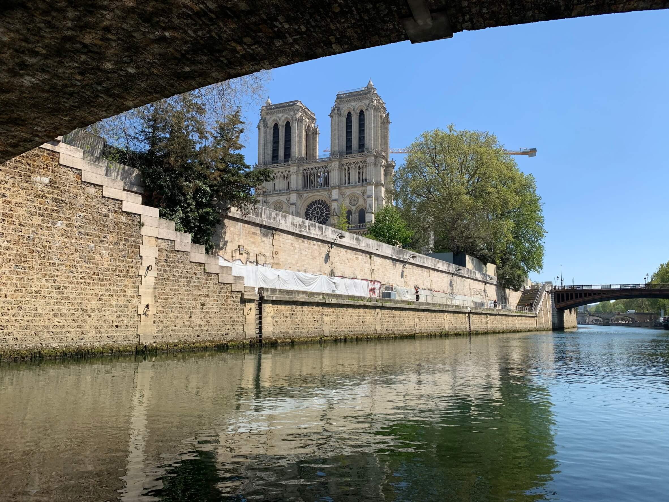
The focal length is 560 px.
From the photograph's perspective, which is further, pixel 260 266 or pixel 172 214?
pixel 260 266

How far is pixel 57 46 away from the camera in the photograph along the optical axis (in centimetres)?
455

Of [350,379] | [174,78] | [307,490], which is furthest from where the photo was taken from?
[350,379]

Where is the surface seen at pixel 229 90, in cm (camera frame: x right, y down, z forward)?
(-353, -538, 1859)

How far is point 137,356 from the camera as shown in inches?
568

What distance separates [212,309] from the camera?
58.2 ft

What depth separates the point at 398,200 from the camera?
2061 inches

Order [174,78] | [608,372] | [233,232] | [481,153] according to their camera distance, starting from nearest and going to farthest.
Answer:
[174,78] → [608,372] → [233,232] → [481,153]

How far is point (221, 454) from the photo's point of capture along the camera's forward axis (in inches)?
207

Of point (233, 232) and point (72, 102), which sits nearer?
point (72, 102)

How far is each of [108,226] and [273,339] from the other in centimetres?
753

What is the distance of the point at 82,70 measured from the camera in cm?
489

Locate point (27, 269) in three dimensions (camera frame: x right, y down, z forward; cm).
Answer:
(-708, 42, 1280)

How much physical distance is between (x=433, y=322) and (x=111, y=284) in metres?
23.3

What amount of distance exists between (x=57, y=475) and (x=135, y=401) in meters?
3.46

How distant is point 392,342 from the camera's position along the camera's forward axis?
25.9 meters

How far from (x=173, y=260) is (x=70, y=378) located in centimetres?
692

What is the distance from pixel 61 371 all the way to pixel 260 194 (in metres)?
12.5

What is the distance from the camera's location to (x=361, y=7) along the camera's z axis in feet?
13.1

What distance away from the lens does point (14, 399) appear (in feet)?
25.5

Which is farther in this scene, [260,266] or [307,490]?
[260,266]

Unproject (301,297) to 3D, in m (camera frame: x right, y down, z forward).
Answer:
(-1.29, 1.80, 21.61)

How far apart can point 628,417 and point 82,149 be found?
571 inches
